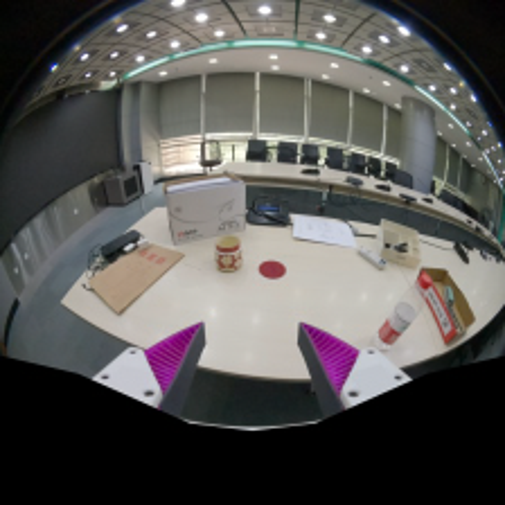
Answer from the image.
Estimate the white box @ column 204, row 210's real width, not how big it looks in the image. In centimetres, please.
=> 22.0 centimeters
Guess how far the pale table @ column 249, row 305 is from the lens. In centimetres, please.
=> 52.3 centimeters
